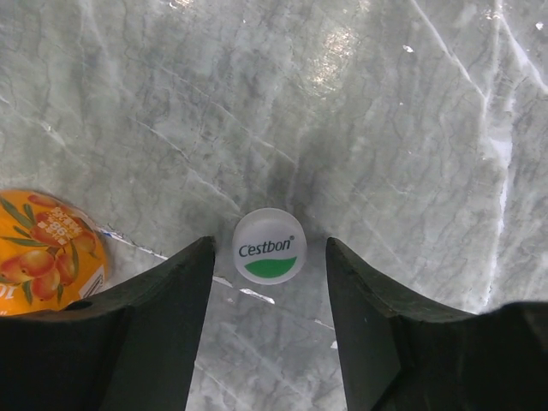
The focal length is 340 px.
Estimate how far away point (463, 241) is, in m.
0.16
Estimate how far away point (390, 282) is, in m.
0.09
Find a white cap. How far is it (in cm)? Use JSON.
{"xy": [269, 241], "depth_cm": 13.9}
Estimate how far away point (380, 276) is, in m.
0.10
